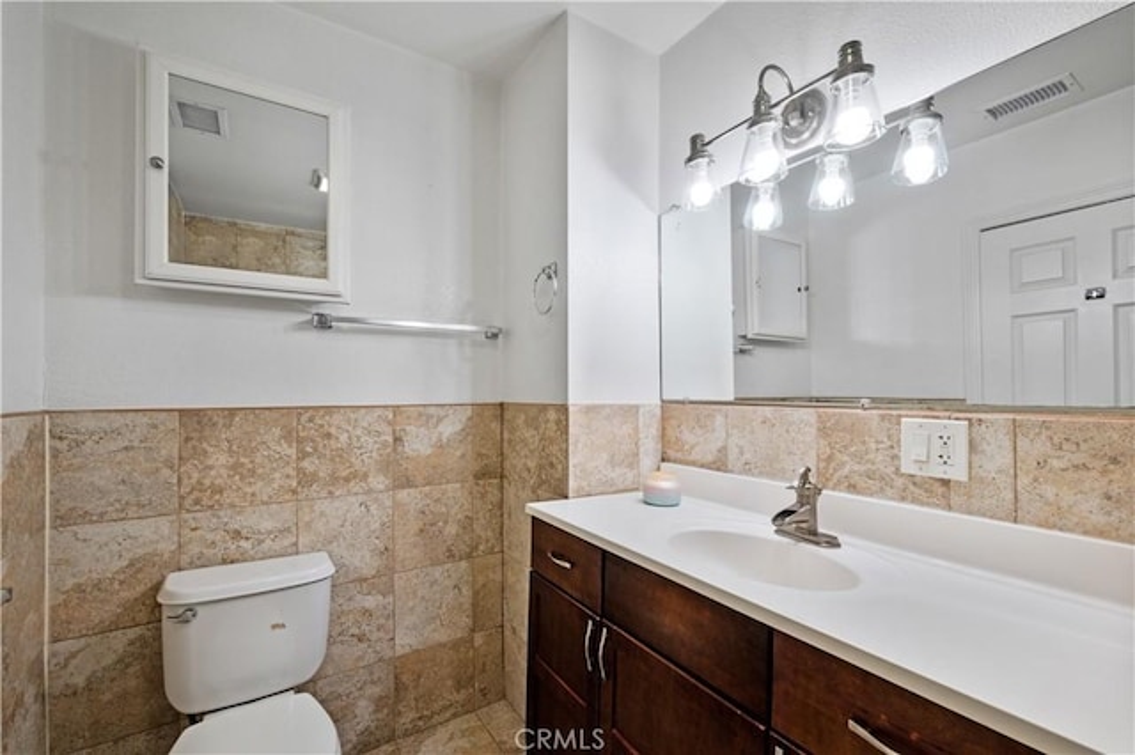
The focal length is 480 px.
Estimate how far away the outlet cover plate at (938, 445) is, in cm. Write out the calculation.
Opposite edges: (899, 449), (969, 449)
Real size ≈ 14.7 cm
Apparent size = 969 − 899 = 70 px
Depth = focal length × real size ÷ apparent size = 480 × 14.7 ÷ 70 = 100.8 cm
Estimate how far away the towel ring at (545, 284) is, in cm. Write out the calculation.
Opposite edges: (546, 264), (546, 315)
Real size ≈ 17.4 cm
Apparent size = 315 − 264 = 51 px
Depth = focal length × real size ÷ apparent size = 480 × 17.4 ÷ 51 = 163.8 cm
